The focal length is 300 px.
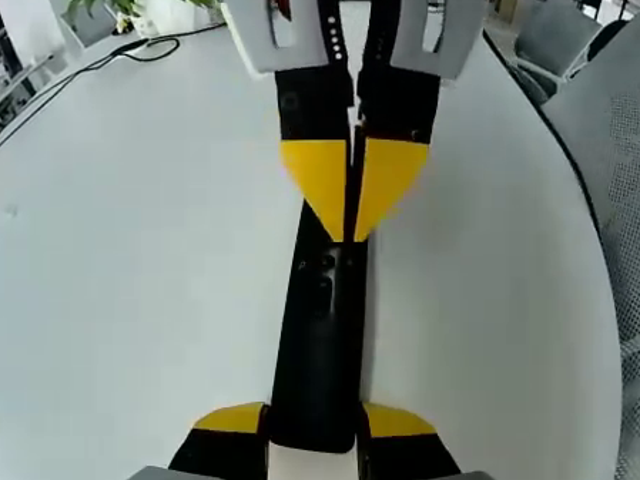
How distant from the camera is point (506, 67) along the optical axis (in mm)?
315

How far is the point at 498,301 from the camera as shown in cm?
14.6

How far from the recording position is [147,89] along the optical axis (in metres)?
0.316

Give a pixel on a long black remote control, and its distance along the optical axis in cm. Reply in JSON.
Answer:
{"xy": [322, 345], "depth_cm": 12.9}

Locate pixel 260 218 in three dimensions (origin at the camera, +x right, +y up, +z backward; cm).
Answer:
(-3.7, 1.3, -18.4)

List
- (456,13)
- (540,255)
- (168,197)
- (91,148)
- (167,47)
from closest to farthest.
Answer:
(456,13), (540,255), (168,197), (91,148), (167,47)

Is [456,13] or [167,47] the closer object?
[456,13]

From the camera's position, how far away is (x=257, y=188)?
0.650 feet

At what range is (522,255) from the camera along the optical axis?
0.160 meters

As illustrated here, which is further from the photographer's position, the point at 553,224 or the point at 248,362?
the point at 553,224

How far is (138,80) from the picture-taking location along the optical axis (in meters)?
0.342

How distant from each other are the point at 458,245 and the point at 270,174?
132 millimetres

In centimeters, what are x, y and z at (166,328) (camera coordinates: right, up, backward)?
(-8.6, -4.9, -14.8)

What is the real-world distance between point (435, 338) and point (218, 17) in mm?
629

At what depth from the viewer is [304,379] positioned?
4.80 inches

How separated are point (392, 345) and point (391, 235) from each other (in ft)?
0.211

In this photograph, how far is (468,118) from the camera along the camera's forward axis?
0.236m

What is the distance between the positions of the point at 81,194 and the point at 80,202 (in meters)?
0.012
